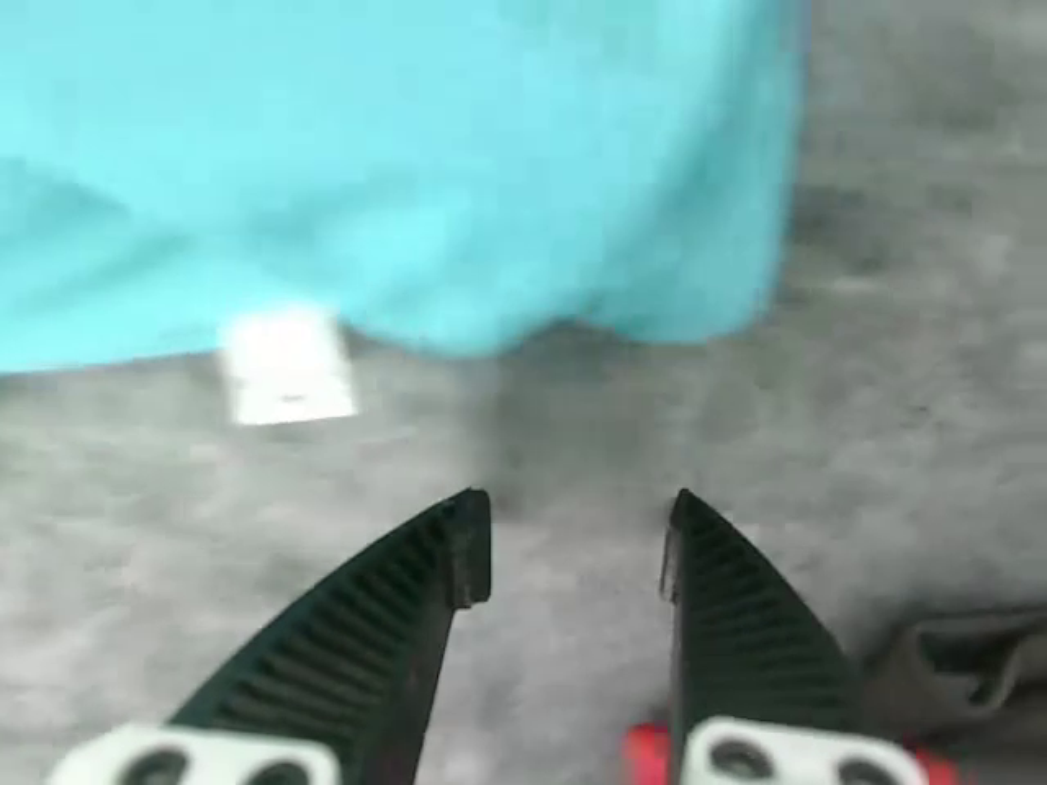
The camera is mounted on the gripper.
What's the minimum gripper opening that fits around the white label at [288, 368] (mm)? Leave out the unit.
21
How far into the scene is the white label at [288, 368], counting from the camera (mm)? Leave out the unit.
113
